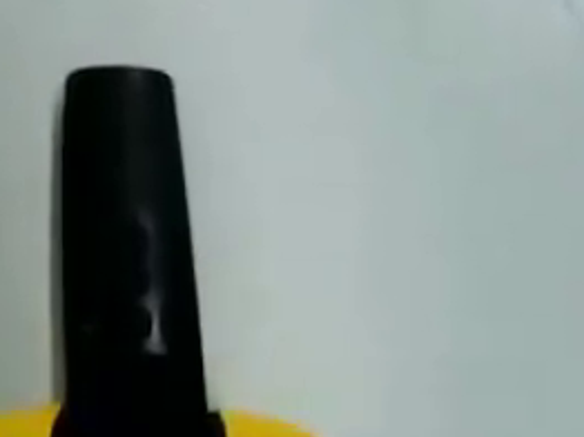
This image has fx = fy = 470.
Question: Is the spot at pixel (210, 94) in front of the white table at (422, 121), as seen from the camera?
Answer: Yep.

